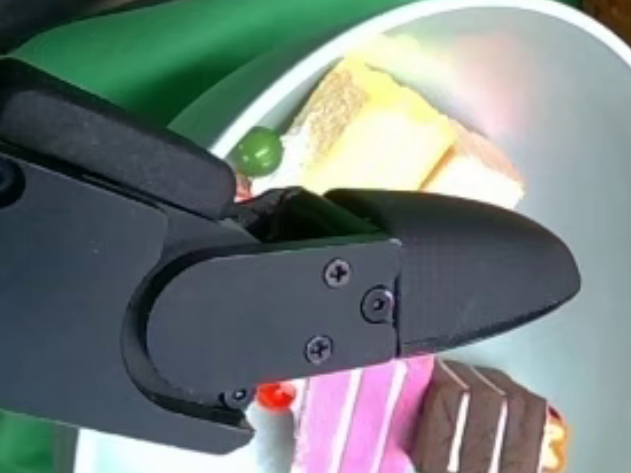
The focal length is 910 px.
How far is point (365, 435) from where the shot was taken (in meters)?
0.261

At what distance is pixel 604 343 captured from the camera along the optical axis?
268mm

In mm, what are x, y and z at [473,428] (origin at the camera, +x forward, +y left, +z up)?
(256, -45, -54)

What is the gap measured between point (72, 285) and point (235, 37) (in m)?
0.189

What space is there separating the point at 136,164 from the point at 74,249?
1.2 cm

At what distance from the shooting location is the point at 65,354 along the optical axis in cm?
9.5

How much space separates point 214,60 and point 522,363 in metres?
0.132

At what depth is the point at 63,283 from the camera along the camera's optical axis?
3.64 inches

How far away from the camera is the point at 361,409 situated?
258mm

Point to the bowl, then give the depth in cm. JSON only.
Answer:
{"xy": [616, 299], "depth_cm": 26.3}

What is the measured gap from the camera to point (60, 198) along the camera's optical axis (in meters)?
0.090

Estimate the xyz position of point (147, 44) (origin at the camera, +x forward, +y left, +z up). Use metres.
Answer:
(0.257, 0.047, 0.055)

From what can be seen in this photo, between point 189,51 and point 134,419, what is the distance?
0.181 metres

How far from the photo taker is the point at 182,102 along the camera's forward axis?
10.49 inches

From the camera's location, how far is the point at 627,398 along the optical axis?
0.882 feet
